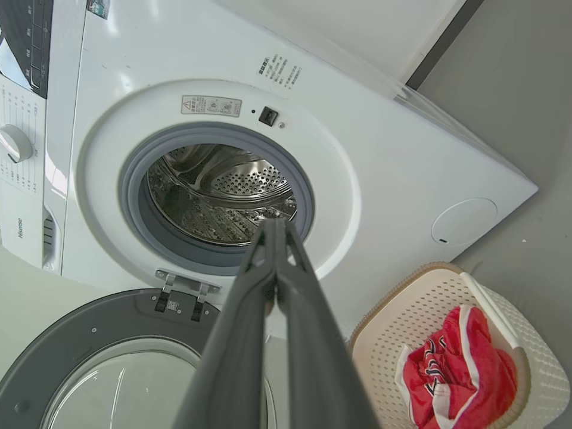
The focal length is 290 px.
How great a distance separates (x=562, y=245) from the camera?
0.47 m

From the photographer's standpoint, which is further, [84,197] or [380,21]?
[380,21]

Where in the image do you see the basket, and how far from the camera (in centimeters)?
(404, 322), 58.5 centimeters

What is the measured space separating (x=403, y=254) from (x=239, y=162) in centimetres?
53.3

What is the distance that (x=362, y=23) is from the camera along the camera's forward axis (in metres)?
0.84

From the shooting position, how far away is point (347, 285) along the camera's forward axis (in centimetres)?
63.6

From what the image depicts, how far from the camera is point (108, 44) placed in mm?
334

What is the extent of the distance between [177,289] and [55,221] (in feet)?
0.87

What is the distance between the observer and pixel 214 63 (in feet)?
1.15

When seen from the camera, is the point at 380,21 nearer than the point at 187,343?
No

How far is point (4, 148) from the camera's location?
41.9 centimetres

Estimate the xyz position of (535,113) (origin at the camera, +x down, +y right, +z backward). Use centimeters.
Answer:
(-19.9, 49.1, -58.4)

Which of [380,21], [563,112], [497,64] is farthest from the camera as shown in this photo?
[380,21]

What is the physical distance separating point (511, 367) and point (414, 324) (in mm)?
170

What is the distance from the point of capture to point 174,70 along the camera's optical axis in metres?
0.35

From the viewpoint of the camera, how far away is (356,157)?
17.35 inches

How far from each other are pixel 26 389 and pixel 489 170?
0.82m

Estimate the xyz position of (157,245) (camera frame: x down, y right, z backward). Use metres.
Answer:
(0.063, -0.259, -0.573)
